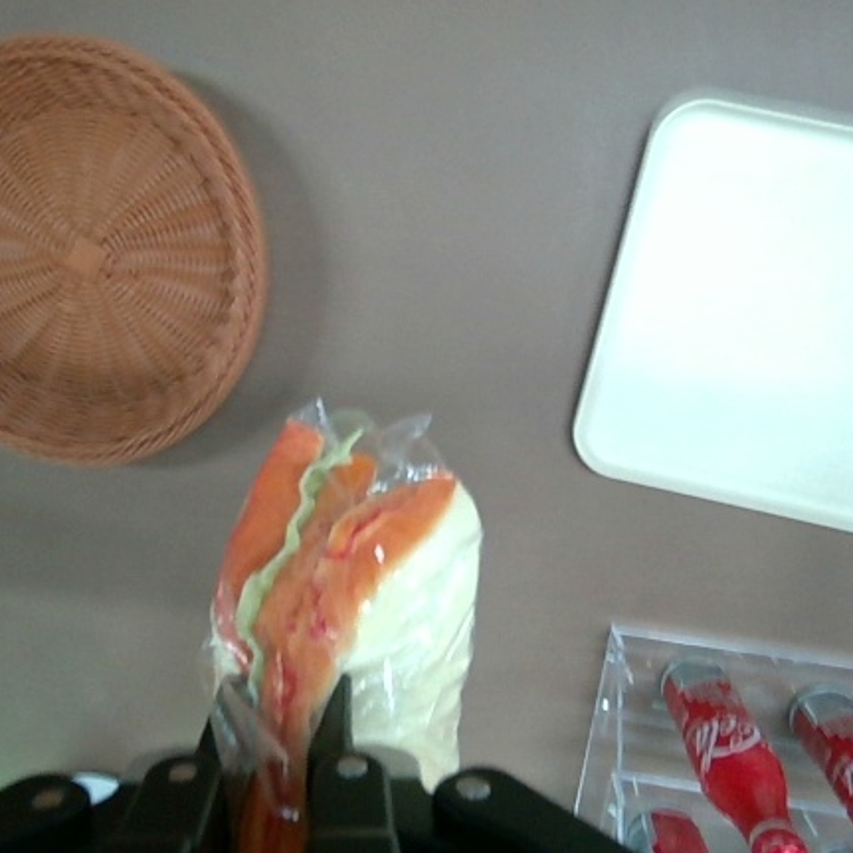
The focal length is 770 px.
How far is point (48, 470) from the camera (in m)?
0.62
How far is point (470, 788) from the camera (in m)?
0.11
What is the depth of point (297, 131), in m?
0.55
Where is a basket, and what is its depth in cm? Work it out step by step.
Pixel: (68, 252)
Edge pixels: (68, 38), (68, 462)
Span in pixels = 462 - 38 = 424 px
Real span ~ 28.9 cm
Distance from the camera = focal length * real span / span in pixels = 770 * 28.9 / 424 = 52.5 cm
